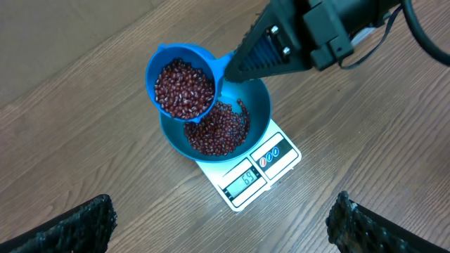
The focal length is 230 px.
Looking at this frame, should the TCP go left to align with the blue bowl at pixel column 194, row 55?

yes

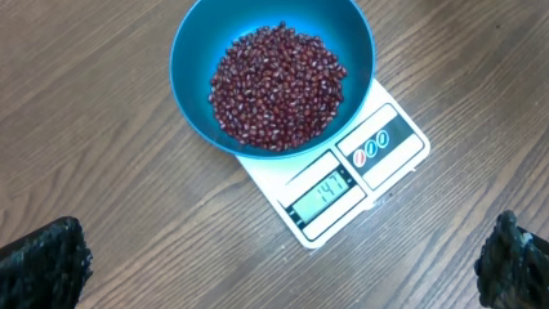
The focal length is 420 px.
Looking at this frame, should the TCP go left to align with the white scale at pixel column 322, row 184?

no

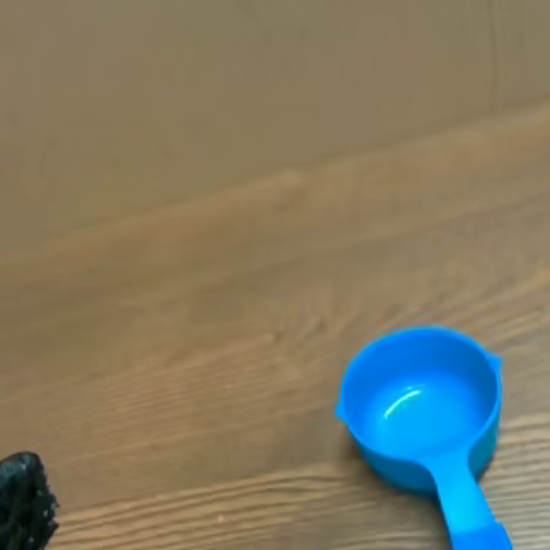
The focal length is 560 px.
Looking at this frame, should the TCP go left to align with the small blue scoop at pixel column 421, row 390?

no

